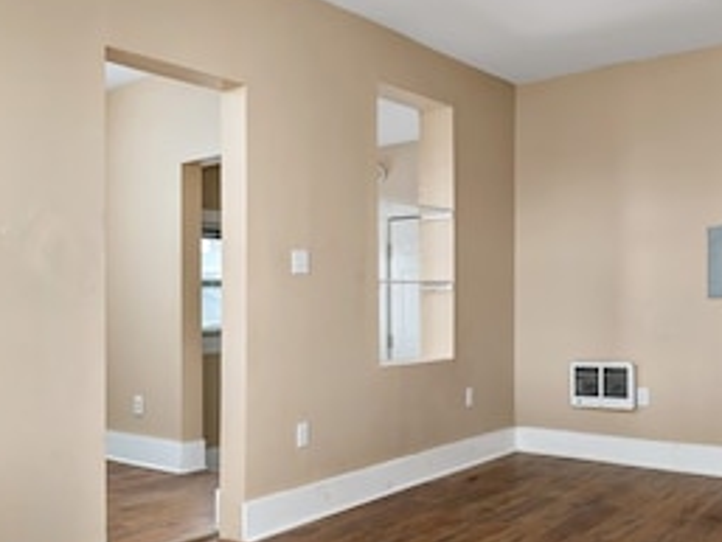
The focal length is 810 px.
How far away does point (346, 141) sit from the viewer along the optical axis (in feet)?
14.2

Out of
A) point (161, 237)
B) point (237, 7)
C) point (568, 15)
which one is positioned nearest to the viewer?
point (237, 7)

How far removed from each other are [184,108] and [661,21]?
292cm

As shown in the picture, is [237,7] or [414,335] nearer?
[237,7]

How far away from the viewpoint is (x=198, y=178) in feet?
17.8

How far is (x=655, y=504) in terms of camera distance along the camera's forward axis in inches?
175

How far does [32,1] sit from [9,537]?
1.86m

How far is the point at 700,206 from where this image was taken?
533 cm

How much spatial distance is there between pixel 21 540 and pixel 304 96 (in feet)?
8.01

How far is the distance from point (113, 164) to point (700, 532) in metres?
4.36

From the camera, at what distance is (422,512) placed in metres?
4.15

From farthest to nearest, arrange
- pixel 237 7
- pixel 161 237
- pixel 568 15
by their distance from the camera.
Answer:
pixel 161 237 > pixel 568 15 > pixel 237 7

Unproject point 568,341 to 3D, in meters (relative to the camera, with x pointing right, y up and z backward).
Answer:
(1.40, -0.50, -5.74)

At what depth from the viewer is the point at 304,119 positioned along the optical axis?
4037 millimetres

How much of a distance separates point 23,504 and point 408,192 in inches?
215

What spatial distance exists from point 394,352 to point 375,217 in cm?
223

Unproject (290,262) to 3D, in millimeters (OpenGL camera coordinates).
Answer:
(-356, 36, -3910)

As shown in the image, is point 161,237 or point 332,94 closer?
point 332,94

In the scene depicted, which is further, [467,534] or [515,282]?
[515,282]

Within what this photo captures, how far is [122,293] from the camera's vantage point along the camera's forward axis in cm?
566

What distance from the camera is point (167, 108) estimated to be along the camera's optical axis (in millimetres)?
5472

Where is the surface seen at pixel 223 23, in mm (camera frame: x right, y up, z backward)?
(-622, 1085, -3577)

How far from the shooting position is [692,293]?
533 cm
